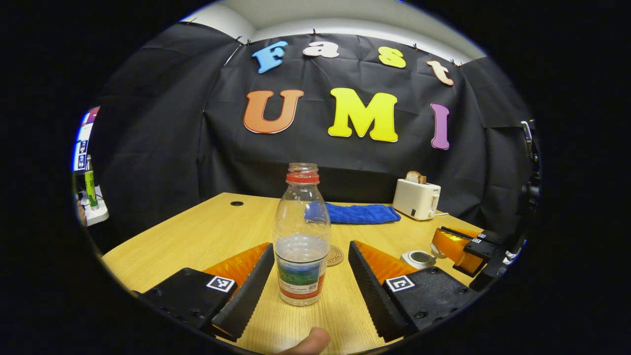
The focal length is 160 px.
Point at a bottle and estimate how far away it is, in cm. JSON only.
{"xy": [303, 222], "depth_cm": 12.7}
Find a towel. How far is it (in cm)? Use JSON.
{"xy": [373, 213], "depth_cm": 50.1}
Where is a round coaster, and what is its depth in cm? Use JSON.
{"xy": [336, 255], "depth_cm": 28.1}
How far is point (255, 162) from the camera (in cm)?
66.3
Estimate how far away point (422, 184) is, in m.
0.495
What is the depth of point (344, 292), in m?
0.176
